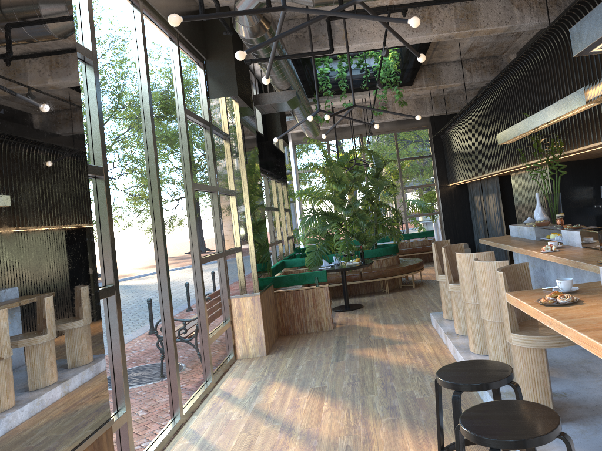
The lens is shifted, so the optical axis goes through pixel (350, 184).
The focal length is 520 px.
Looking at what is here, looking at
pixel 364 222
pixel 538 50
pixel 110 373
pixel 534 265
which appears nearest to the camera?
pixel 110 373

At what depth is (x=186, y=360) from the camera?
490 centimetres

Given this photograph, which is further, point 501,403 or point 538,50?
point 538,50

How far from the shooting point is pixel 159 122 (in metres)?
4.95

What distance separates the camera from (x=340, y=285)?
10333 mm

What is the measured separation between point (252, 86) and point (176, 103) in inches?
180

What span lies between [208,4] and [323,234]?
519cm

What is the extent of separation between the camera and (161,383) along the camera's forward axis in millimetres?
4274

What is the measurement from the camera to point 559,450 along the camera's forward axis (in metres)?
2.98

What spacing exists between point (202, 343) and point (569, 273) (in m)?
3.82

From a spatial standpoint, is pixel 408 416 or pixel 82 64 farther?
pixel 408 416

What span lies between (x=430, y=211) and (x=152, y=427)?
37.5ft

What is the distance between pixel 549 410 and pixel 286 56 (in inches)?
164

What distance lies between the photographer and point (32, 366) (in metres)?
2.01

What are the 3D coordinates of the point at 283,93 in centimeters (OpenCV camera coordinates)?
(-98, -132, 757)

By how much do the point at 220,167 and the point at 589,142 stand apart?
4357mm

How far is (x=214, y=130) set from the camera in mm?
6597

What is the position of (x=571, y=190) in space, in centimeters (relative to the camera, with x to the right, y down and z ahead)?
(355, 11, 840)

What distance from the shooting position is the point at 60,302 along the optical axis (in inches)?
88.7

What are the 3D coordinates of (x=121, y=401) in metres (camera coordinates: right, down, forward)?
(-1.54, 1.47, 3.51)

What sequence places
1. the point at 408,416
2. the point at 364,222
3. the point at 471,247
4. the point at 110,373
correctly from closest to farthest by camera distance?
1. the point at 110,373
2. the point at 408,416
3. the point at 364,222
4. the point at 471,247

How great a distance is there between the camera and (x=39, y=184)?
220 cm

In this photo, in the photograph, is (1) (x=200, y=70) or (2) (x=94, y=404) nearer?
(2) (x=94, y=404)
